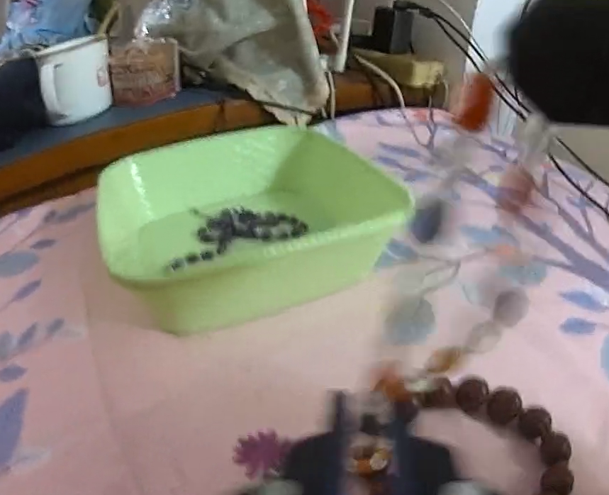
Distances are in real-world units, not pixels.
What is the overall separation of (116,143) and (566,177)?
1.549 feet

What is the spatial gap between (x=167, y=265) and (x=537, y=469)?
0.24 metres

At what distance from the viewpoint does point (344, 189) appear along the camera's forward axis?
30.7cm

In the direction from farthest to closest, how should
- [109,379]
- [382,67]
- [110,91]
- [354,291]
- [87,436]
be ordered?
[382,67]
[110,91]
[354,291]
[109,379]
[87,436]

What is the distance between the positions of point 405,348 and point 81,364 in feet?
0.58

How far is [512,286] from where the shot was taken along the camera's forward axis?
0.852 ft

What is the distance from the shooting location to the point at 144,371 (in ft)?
0.68

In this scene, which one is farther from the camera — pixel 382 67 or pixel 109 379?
pixel 382 67

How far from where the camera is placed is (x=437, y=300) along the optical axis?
0.25m

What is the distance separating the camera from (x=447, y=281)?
0.26 meters

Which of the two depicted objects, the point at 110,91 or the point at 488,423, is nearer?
the point at 488,423

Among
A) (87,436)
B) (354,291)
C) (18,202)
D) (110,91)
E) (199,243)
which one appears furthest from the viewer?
(110,91)

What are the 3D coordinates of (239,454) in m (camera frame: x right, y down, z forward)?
(-0.030, 0.086, 0.169)

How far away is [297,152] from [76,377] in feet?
0.77

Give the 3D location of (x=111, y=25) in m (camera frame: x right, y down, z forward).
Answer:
(-0.424, -0.483, 0.786)

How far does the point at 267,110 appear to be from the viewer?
46.7 cm

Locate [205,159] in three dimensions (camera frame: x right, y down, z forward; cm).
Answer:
(-7.7, -6.9, 33.0)

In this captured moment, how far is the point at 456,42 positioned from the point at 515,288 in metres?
0.37

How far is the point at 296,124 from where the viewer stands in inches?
18.80

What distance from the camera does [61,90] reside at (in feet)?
1.27

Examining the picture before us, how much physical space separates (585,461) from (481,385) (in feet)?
0.22

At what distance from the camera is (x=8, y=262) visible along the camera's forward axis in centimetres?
28.9

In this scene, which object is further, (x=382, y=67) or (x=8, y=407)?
(x=382, y=67)
